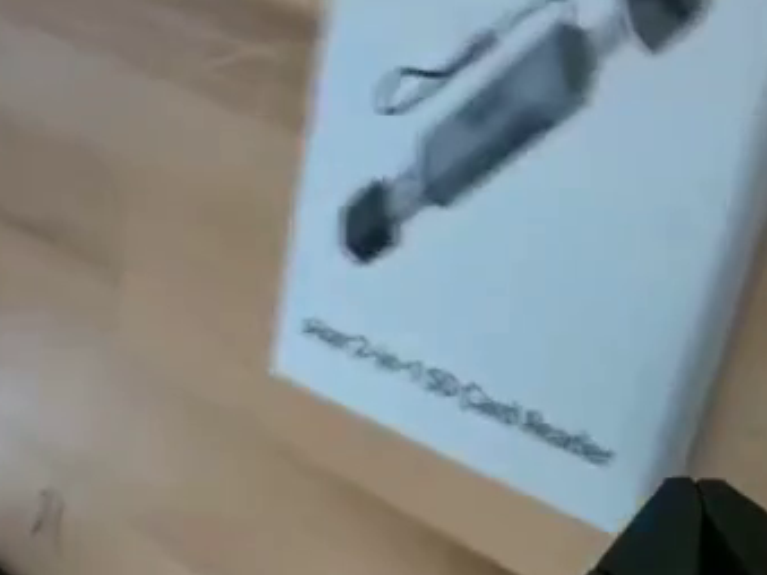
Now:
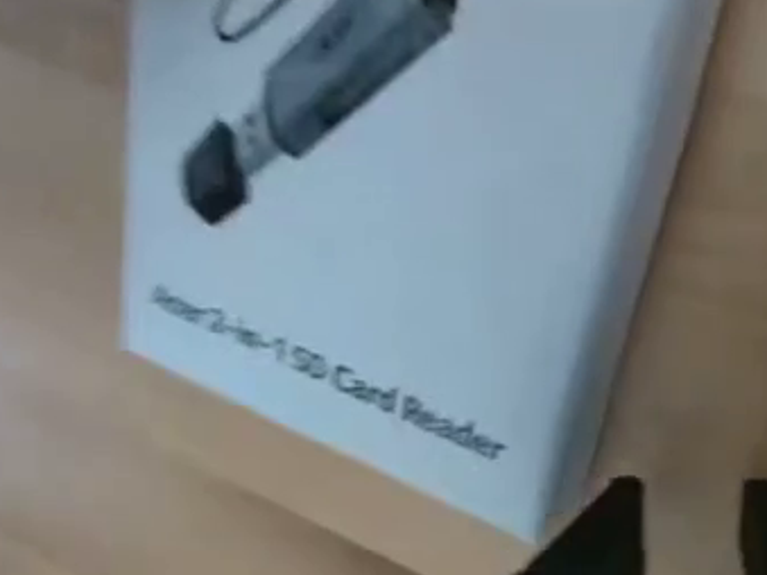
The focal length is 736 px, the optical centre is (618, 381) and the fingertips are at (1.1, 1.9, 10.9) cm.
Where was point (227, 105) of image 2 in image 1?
[384, 165]
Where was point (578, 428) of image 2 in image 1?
[673, 441]
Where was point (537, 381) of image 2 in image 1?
[648, 393]
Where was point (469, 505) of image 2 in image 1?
[574, 508]
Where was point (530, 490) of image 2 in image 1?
[630, 493]
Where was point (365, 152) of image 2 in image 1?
[507, 205]
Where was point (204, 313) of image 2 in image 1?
[351, 340]
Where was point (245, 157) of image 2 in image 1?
[399, 207]
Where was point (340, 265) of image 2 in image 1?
[477, 298]
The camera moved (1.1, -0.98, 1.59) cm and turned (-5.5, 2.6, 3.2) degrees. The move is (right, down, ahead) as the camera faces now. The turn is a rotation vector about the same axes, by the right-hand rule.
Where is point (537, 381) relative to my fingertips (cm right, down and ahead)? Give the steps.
In image 1: (648, 393)
Lens distortion: small
Corrected for the turn = (648, 393) rotated by (5.5, -2.6, -3.2) degrees = (613, 322)
Parallax in x = 613 - 537 = 76 px
Pixels from centre = 613 - 618 = -5 px
Depth = (focal length × move right - pixels from centre × move ahead) / parallax = (736 × 1.1 - (-5) × 1.59) / 76 = (809.6 - (-7.95)) / 76 = 817.55 / 76 = 10.8 cm
Right of the camera = (x - centre x) × depth / focal length = (537 - 618) × 10.8 / 736 = -1.2 cm
Down from the camera = (y - centre y) × depth / focal length = (381 - 381) × 10.8 / 736 = 0.0 cm
Offset = (right, down, depth) - fingertips = (-1.2, 0.0, 10.8) - (1.1, 1.9, 10.9) = (-2.3, -1.9, -0.1) cm
Between the fingers? maybe
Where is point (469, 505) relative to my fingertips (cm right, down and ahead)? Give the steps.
In image 1: (574, 508)
Lens distortion: small
Corrected for the turn = (574, 508) rotated by (5.5, -2.6, -3.2) degrees = (546, 440)
Parallax in x = 546 - 469 = 77 px
Pixels from centre = 546 - 618 = -72 px
Depth = (focal length × move right - pixels from centre × move ahead) / parallax = (736 × 1.1 - (-72) × 1.59) / 77 = (809.6 - (-114.48)) / 77 = 924.08 / 77 = 12.0 cm
Right of the camera = (x - centre x) × depth / focal length = (469 - 618) × 12.0 / 736 = -2.4 cm
Down from the camera = (y - centre y) × depth / focal length = (505 - 381) × 12.0 / 736 = 2.0 cm
Offset = (right, down, depth) - fingertips = (-2.4, 2.0, 12.0) - (1.1, 1.9, 10.9) = (-3.5, 0.1, 1.1) cm
Between the fingers? maybe
